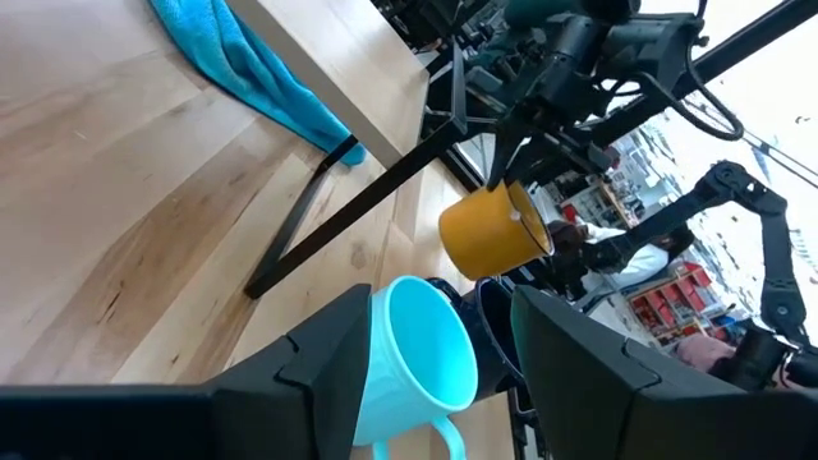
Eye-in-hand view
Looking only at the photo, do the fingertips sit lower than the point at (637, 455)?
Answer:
no
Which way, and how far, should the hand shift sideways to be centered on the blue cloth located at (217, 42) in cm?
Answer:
19.4 cm to the left
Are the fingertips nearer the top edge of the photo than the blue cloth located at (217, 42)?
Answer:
no
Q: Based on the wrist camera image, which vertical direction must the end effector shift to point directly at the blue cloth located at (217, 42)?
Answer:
up
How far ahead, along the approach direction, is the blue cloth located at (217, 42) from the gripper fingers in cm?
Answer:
32.8 cm
